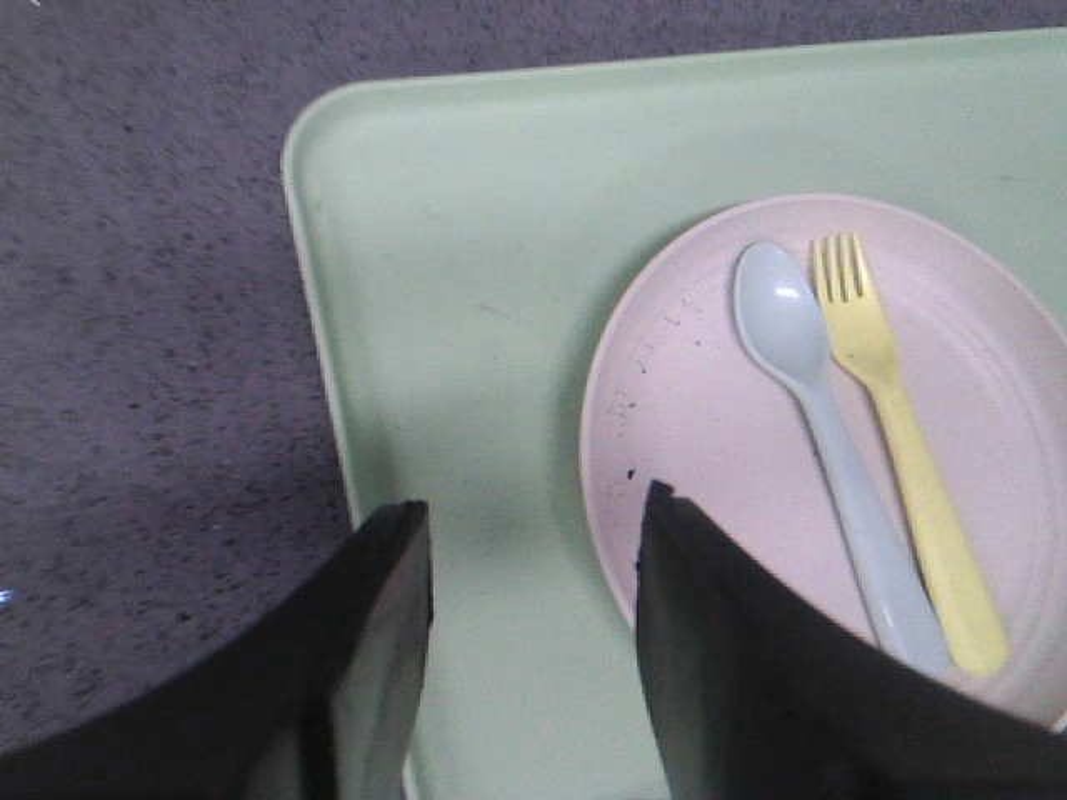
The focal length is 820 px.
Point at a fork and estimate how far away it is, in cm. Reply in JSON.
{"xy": [861, 334], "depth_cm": 31.0}
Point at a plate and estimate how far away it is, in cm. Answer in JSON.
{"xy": [679, 409], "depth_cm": 29.0}
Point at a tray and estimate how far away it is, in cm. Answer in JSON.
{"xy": [479, 215], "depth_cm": 30.0}
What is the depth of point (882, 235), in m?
0.306
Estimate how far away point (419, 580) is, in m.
0.109
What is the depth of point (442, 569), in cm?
26.3
